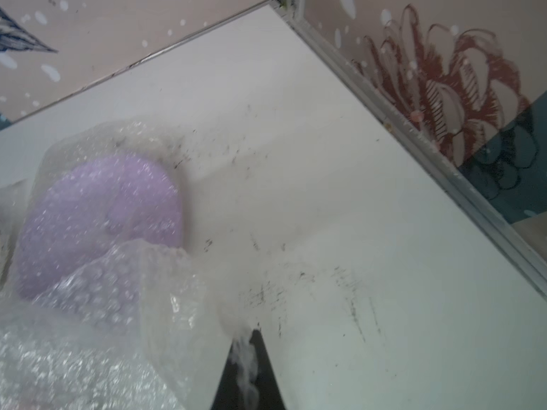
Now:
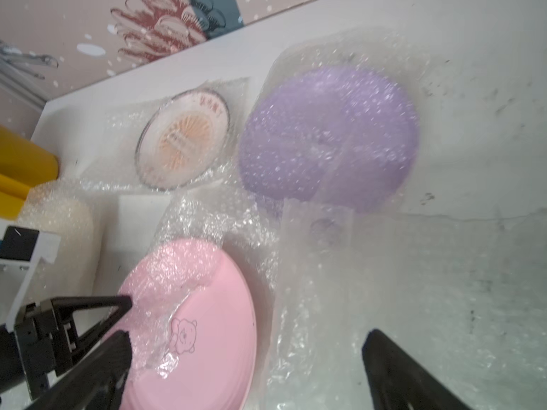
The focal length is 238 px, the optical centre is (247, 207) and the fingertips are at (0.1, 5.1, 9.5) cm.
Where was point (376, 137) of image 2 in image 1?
[150, 212]
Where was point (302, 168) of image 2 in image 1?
[89, 267]
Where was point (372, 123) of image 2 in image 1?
[145, 200]
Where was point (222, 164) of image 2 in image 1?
out of view
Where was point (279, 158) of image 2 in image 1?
[62, 266]
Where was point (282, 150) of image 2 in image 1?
[64, 256]
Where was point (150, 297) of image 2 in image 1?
out of view
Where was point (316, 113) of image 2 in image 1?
[94, 206]
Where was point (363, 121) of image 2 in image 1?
[139, 199]
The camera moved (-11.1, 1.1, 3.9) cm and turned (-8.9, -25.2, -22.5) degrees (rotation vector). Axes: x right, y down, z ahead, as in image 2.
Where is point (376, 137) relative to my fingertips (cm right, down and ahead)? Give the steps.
Same point in image 1: (150, 212)
Lens distortion: small
With the camera's turn undone = (150, 212) rotated by (8.9, 25.2, 22.5) degrees = (269, 160)
Parallax in x = 269 − 376 = -107 px
Pixels from centre = 269 − 247 = 22 px
Depth = (focal length × move right − pixels from centre × move ahead) ÷ parallax = (238 × (-11.1) − 22 × 3.9) ÷ (-107) = (-2641.8 − 85.8) ÷ (-107) = -2727.6 ÷ (-107) = 25.5 cm
Right of the camera ≈ 13.8 cm
Down from the camera ≈ -7.0 cm
Offset = (right, down, depth) − fingertips = (13.8, -7.0, 25.5) − (0.1, 5.1, 9.5) = (13.7, -12.1, 16.0) cm
Between the fingers? no
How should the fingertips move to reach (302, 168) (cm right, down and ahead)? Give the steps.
Same point in image 1: (89, 267)
Lens distortion: small
With the camera's turn undone = (89, 267) rotated by (8.9, 25.2, 22.5) degrees = (209, 188)
Parallax in x = 209 − 302 = -93 px
Pixels from centre = 209 − 247 = -38 px
Depth = (focal length × move right − pixels from centre × move ahead) ÷ parallax = (238 × (-11.1) − (-38) × 3.9) ÷ (-93) = (-2641.8 − (-148.2)) ÷ (-93) = -2493.6 ÷ (-93) = 26.8 cm
Right of the camera ≈ 6.2 cm
Down from the camera ≈ -4.1 cm
Offset = (right, down, depth) − fingertips = (6.2, -4.1, 26.8) − (0.1, 5.1, 9.5) = (6.1, -9.2, 17.3) cm
Between the fingers? no
